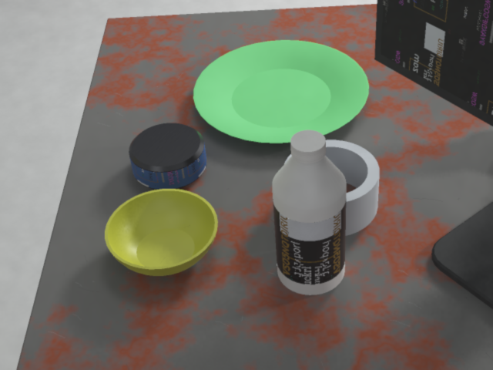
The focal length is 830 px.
Question: Give me the direct distance from the spot at x=146, y=243 to the plate at x=280, y=90. Reply in plain English.
Answer: Best guess: 29.6 cm.

Question: camera to the plate at x=280, y=90 distance pls
Reply in plain English.
Answer: It's about 103.7 cm away.

Question: Range to the can at x=168, y=156? Reply in plain English.
Answer: About 90.8 cm.

Question: What's the z-distance of the bowl at x=161, y=231 from the camera? Reply in plain English.
Answer: Roughly 86.5 cm.

Question: In terms of depth, which comes first from the camera: the bottle at x=310, y=217 or the spot at x=325, y=94? Reply in plain English.
Answer: The bottle at x=310, y=217 is closer.

Question: How much distance separates the camera from the spot at x=253, y=52? Reply in plain English.
Answer: Around 108.6 cm.

Question: Is the spot at x=170, y=77 farther from the camera than the spot at x=309, y=194?
Answer: Yes.

Question: Please identify which of the spot at x=146, y=243 and the spot at x=262, y=65 is nearest the camera. Reply in plain English.
Answer: Closer: the spot at x=146, y=243

